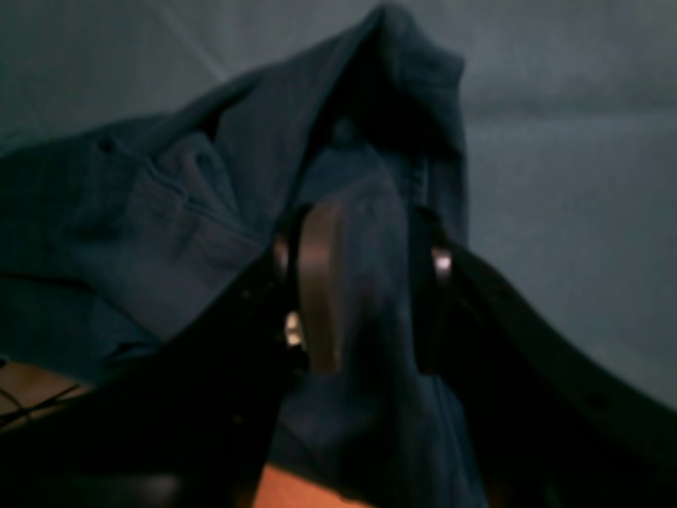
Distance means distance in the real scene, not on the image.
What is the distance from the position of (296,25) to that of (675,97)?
21.8 cm

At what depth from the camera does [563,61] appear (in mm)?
183

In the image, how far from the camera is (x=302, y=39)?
25.2cm

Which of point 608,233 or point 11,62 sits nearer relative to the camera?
point 608,233

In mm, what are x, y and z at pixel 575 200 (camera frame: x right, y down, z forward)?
(113, -25, 174)

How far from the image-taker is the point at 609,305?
6.42 inches

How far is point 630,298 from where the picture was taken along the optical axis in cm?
16.0

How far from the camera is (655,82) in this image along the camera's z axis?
165mm

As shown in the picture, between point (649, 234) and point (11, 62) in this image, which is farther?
point (11, 62)

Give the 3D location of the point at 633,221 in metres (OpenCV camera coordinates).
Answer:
(0.133, -0.015, 0.163)

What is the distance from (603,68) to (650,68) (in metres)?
0.020

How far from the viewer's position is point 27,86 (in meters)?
0.402

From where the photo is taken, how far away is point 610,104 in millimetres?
172

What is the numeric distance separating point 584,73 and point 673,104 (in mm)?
41

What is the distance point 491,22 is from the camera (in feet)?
0.658

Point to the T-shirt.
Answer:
[168, 232]

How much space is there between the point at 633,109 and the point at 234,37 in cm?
25.3
